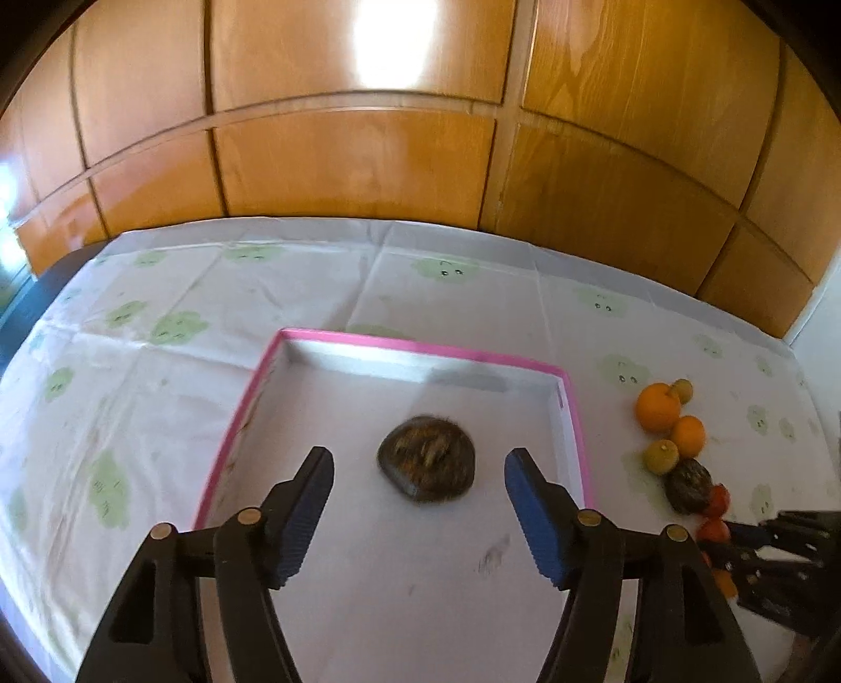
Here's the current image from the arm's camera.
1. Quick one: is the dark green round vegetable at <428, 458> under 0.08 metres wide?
Yes.
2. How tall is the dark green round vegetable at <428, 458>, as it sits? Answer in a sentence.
I'd say 0.028 metres.
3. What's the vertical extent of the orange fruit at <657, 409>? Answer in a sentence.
I'd say 0.026 metres.
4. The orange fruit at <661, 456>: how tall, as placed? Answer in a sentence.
It stands 0.015 metres high.
